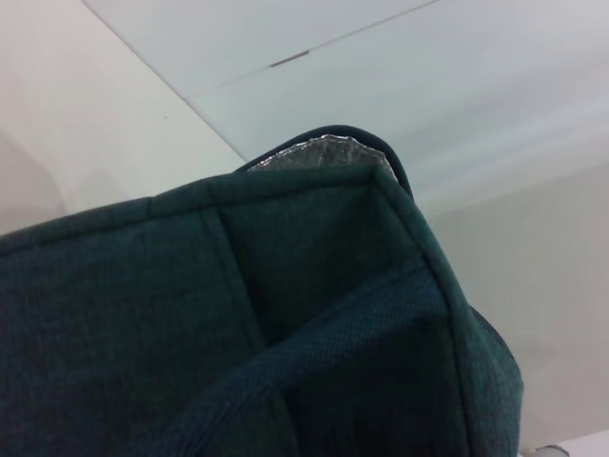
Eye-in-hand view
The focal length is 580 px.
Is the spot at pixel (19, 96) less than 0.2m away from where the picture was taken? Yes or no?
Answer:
No.
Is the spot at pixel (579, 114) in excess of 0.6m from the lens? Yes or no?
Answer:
Yes.
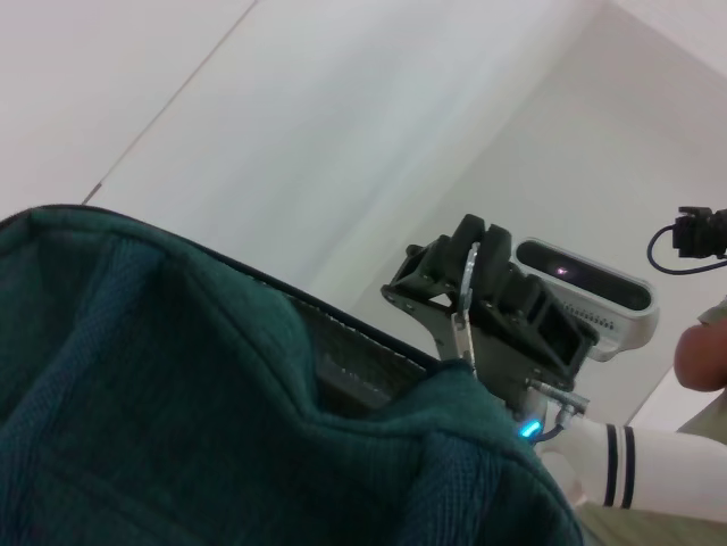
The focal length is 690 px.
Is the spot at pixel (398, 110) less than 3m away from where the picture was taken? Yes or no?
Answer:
Yes.
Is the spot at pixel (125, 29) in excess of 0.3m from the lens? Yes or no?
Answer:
Yes.
